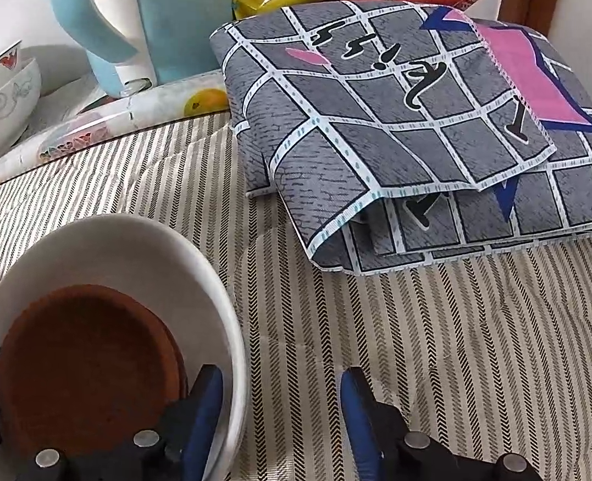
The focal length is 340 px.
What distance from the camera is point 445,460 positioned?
0.193 ft

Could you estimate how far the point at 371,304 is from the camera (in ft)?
0.502

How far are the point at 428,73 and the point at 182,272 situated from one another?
178 mm

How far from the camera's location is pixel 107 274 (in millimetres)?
128

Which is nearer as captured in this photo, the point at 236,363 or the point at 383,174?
the point at 236,363

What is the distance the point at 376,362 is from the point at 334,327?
2.4 cm

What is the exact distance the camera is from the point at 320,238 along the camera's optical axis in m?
0.122

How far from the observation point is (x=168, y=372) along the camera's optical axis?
106mm

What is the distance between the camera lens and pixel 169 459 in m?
0.063

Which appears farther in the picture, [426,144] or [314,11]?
[314,11]

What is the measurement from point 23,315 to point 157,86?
0.215 m

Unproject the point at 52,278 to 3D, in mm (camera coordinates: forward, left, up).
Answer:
(118, 105, -13)

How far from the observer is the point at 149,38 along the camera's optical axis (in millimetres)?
212

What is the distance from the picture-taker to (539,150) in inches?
6.31

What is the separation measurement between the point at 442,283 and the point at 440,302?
10 millimetres

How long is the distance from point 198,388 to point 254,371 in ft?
0.168

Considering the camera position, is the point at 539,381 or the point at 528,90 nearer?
the point at 539,381

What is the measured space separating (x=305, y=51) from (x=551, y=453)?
25.1 cm

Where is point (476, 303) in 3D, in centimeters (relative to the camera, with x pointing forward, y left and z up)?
(14.9, -9.0, -2.8)

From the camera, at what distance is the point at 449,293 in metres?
0.153

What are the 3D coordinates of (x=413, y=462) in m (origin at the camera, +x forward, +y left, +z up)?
(0.061, -0.027, -0.049)

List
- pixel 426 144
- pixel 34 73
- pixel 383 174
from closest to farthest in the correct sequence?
pixel 383 174 → pixel 426 144 → pixel 34 73

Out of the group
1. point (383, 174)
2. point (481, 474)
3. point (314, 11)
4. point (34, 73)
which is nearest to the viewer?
point (481, 474)
